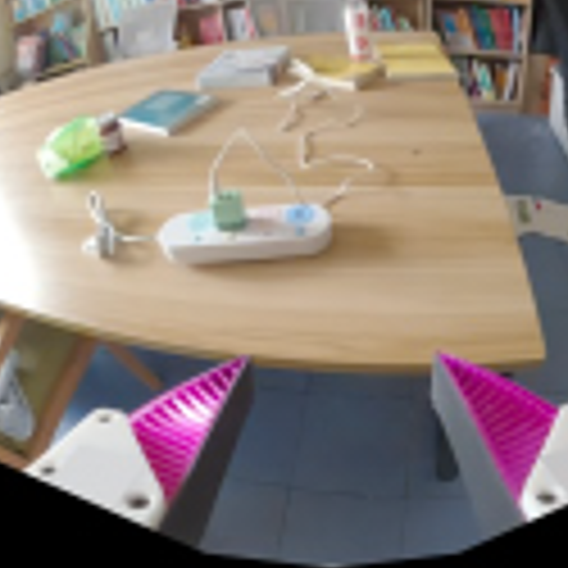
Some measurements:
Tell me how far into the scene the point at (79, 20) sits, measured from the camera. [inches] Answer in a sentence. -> The point at (79, 20) is at a depth of 90.4 in.
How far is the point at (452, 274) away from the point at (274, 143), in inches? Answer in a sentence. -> In the real scene, the point at (452, 274) and the point at (274, 143) are separated by 17.5 in, point to point.
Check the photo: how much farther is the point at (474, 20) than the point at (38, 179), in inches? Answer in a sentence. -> Subtracting the depth of the point at (38, 179) from that of the point at (474, 20) gives 35.1 in.
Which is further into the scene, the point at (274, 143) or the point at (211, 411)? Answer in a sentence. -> Comparing how far the point at (274, 143) and the point at (211, 411) are from the camera, the farther is the point at (274, 143).
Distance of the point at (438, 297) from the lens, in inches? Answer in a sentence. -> The picture puts the point at (438, 297) at a depth of 17.5 in.
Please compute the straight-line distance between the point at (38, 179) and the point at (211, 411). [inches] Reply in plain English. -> Straight-line distance, the point at (38, 179) to the point at (211, 411): 38.5 in.
